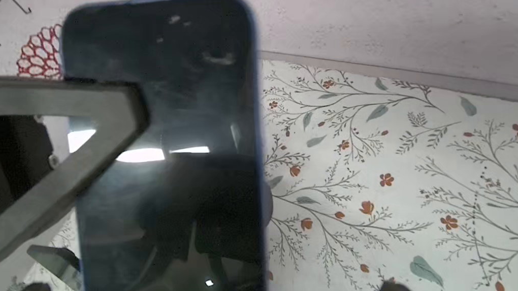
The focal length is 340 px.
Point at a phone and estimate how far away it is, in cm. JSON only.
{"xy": [171, 230], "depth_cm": 12.6}
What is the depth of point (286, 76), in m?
0.604
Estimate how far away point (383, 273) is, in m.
0.362
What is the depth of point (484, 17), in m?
0.399
